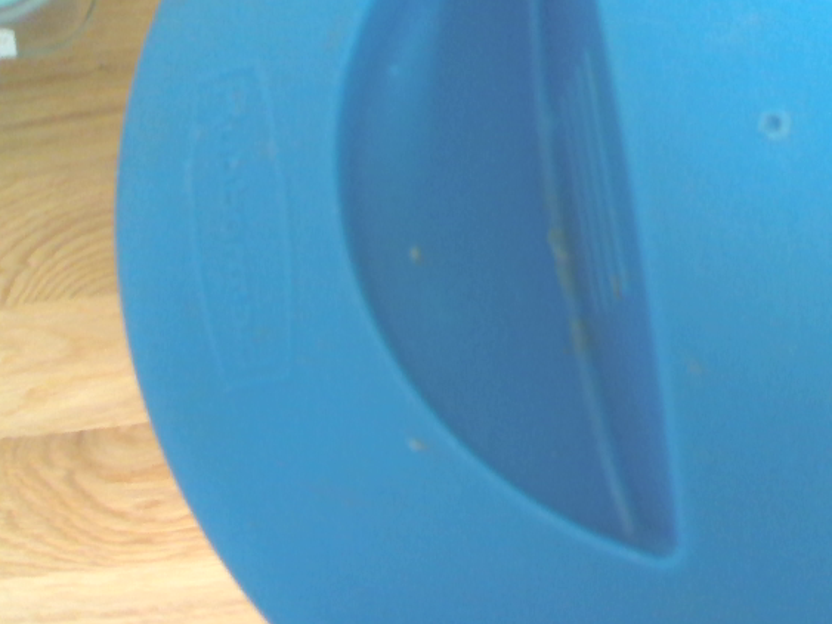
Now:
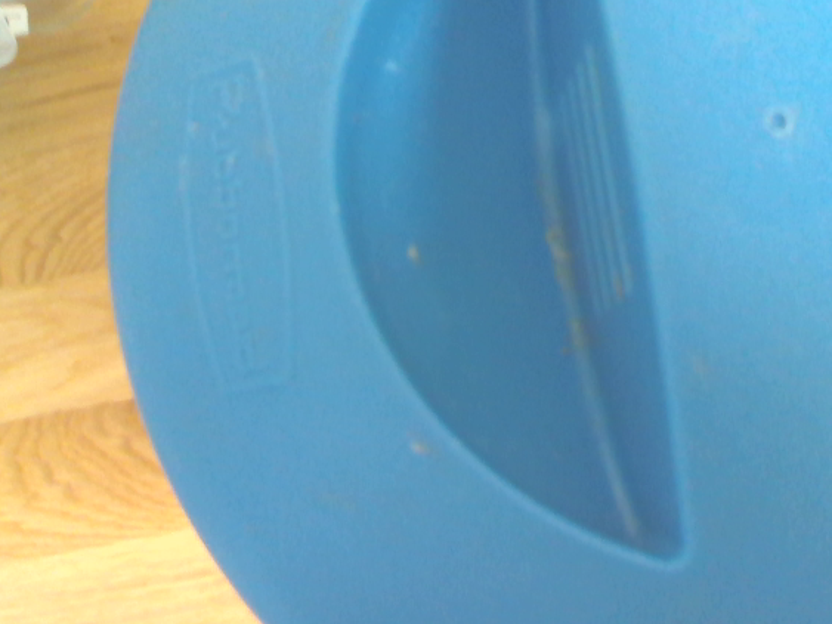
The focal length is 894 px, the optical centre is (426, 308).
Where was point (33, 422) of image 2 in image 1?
out of view
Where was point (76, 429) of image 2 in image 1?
[23, 457]
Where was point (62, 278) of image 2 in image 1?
[26, 304]
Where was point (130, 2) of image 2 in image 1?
[122, 33]
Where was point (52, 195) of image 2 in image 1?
[25, 220]
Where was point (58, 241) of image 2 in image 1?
[26, 267]
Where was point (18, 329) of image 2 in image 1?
out of view
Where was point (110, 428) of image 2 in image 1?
[55, 459]
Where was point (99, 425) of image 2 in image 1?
[46, 455]
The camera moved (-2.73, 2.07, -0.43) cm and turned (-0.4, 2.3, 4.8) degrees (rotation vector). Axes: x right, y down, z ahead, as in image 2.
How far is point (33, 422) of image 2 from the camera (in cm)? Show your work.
Match in image 1: out of view, so can't triangulate
Estimated depth: about 32.8 cm
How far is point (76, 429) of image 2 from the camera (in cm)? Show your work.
Match in image 1: (23, 457)
Lens distortion: small
Corrected for the turn = (23, 457) rotated by (0.4, -2.3, -4.8) degrees = (-6, 489)
Parallax in x = -6 - 76 = -82 px
Pixels from centre = -6 - 426 = -432 px
Depth = (focal length * move right - pixels from centre * move ahead) / parallax = (894 * (-2.73) - (-432) * (-0.43)) / (-82) = (-2440.62 - 185.76) / (-82) = -2626.38 / (-82) = 32.0 cm
